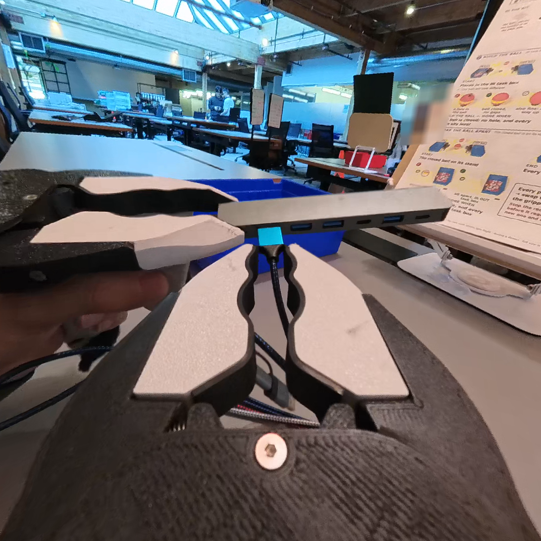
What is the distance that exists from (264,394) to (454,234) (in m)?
0.326

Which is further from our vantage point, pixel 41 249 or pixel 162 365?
pixel 41 249

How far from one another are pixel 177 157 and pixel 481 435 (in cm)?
126.2

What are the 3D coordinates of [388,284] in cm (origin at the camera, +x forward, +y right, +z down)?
(43.7, 19.3, 2.2)

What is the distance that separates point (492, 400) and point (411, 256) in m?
0.353

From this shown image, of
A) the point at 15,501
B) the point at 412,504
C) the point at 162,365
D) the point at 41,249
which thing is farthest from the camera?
the point at 15,501

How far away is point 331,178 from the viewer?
224.5 centimetres

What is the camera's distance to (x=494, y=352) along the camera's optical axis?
31.8 cm

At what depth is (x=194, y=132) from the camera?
158.74 inches

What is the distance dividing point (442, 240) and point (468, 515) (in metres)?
0.416

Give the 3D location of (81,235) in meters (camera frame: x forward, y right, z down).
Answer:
(0.117, -0.083, -0.016)

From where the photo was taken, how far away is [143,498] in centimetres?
4.5

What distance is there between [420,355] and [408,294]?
0.385 meters

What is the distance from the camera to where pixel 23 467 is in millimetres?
170

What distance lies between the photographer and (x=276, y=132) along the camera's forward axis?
3.729m

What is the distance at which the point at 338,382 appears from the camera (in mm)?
67

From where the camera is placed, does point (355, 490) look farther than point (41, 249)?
No

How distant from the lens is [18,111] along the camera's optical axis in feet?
7.589

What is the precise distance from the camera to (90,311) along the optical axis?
0.136 meters

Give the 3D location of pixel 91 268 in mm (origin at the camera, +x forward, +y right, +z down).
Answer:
(115, -77, -1)

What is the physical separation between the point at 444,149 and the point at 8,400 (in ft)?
1.910

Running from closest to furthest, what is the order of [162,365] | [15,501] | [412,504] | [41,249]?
1. [412,504]
2. [162,365]
3. [41,249]
4. [15,501]

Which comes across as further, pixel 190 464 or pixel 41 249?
pixel 41 249
